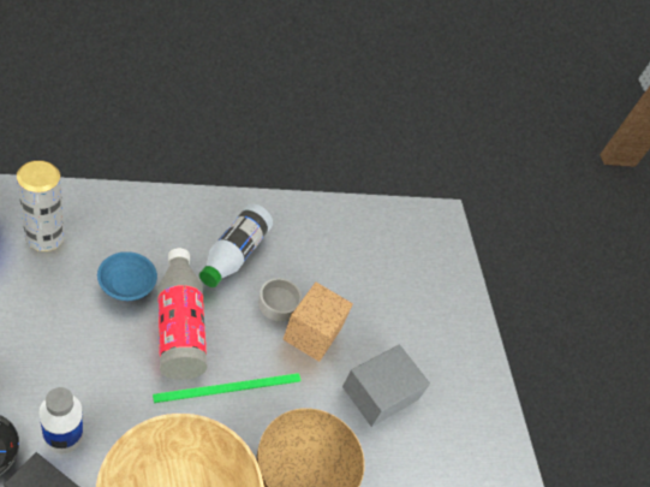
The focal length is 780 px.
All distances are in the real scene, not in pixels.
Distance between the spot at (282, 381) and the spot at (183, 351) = 6 in
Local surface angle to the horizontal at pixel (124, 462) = 71 degrees
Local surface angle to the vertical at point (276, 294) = 88 degrees
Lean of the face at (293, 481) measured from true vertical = 90 degrees
